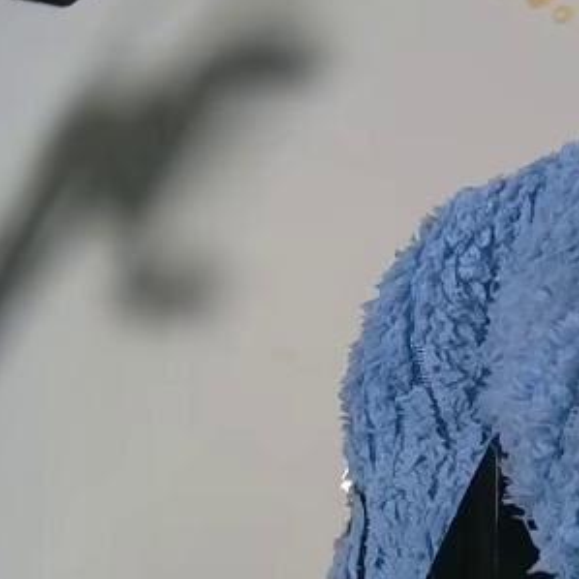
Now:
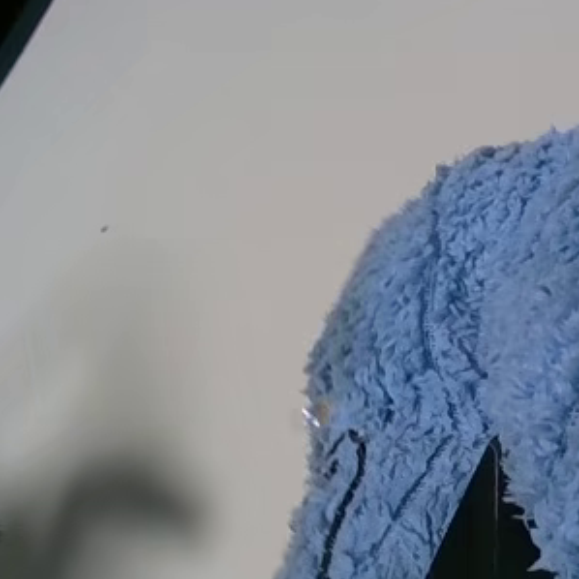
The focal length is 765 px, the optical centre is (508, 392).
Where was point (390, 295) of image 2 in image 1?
moved
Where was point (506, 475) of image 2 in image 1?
on the gripper
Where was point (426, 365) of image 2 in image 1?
moved
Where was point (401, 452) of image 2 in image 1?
moved
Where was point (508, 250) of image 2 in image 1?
moved
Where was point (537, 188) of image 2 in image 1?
moved
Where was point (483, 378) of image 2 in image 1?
moved
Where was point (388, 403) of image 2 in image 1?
moved
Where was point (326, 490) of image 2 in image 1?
moved
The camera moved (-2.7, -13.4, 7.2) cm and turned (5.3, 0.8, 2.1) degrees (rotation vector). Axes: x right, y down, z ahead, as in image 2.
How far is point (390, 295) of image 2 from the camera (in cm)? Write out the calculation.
In image 1: it moved, so can't triangulate
Depth: about 12.1 cm
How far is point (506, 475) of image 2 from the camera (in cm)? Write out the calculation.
In image 1: it moves with the camera, so can't triangulate
Depth: about 9.4 cm
